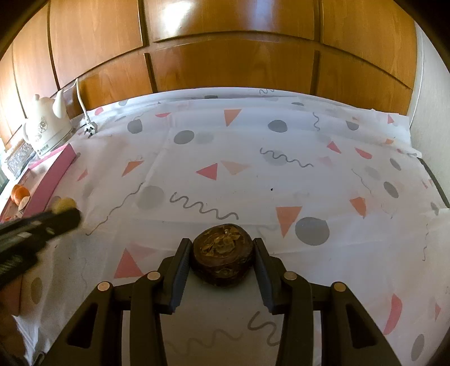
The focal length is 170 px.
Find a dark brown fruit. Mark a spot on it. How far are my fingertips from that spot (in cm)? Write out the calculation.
Where the fingertips would meet: at (222, 244), depth ≈ 12.9 cm
Dark brown fruit: at (223, 258), depth ≈ 9.9 cm
Forward = object depth - fingertip depth = 9.9 - 12.9 = -3.0 cm
Right of the fingertips ≈ 0.0 cm
Down from the fingertips ≈ 0.0 cm
Straight-line distance = sqrt(forward^2 + right^2 + down^2) = sqrt((-3.0)^2 + 0.0^2 + 0.0^2) = 3.0 cm
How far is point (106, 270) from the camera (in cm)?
10.9
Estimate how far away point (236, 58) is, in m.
0.289
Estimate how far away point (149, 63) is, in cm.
30.1
